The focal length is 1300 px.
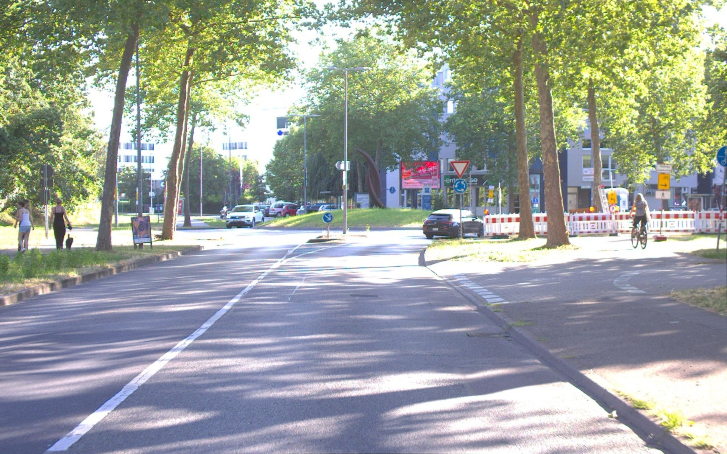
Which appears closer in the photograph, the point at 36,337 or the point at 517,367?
the point at 517,367

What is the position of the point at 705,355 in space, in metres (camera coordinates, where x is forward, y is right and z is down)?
(12.85, 3.41, 1.31)

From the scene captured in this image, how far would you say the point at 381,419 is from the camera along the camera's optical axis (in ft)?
29.8

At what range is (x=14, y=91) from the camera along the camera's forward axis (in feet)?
242

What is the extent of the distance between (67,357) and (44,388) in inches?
88.0

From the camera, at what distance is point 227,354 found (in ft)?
42.9

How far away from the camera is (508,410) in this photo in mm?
9749

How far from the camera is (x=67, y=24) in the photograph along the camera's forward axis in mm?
36906

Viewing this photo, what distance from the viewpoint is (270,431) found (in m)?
8.61

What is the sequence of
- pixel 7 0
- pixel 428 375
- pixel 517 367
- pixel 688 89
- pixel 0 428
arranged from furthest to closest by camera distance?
pixel 688 89 > pixel 7 0 > pixel 517 367 > pixel 428 375 > pixel 0 428

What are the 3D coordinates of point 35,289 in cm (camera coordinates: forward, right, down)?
(2214, -556, 115)

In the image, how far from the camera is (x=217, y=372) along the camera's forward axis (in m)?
11.5

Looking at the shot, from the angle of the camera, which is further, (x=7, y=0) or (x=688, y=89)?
(x=688, y=89)

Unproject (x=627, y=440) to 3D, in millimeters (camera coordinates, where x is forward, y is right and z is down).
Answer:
(8550, 1760, 1427)

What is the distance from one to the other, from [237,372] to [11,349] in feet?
10.4

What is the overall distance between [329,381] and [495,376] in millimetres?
1656

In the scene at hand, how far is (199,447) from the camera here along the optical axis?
7955mm

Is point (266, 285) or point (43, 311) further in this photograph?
point (266, 285)

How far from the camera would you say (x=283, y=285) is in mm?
23799

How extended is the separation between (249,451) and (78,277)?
60.3 ft

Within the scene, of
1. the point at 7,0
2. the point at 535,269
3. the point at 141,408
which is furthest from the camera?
the point at 7,0

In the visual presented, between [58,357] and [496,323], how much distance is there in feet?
21.9

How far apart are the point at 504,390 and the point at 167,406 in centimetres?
304
